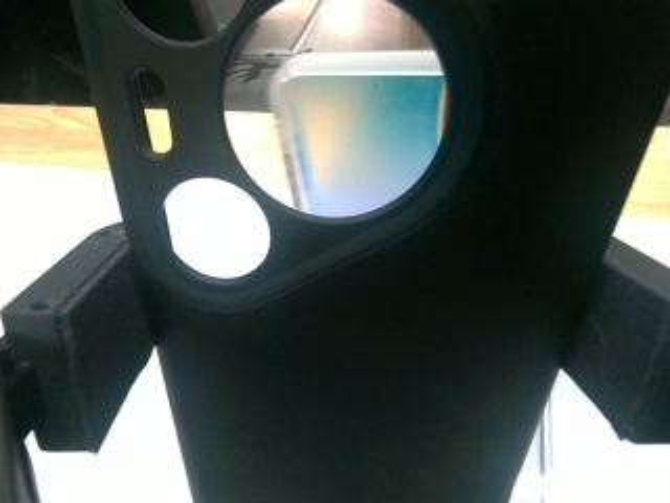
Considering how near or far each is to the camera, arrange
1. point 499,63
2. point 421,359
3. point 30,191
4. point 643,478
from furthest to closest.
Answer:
1. point 30,191
2. point 643,478
3. point 421,359
4. point 499,63

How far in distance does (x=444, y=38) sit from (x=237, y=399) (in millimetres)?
71

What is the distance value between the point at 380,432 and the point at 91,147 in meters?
0.415

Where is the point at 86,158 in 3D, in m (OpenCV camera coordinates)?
(-0.225, -0.084, 0.398)

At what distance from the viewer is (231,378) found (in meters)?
0.086

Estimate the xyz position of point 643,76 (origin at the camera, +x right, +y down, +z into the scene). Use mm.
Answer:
(41, -24, 63)

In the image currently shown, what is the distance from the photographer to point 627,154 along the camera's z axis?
0.225 ft

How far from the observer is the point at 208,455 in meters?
0.095

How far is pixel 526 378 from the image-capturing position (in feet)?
0.281

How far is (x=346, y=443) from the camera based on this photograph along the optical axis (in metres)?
0.091

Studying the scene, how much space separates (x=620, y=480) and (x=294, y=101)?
0.191m

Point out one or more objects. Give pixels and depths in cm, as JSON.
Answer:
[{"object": "phone case", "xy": [369, 346], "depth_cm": 8.2}]

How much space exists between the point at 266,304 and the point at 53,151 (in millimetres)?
431

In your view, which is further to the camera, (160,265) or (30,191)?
(30,191)

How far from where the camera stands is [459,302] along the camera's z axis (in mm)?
78

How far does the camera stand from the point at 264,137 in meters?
0.372

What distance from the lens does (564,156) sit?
0.223 feet

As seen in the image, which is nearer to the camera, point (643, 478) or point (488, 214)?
point (488, 214)
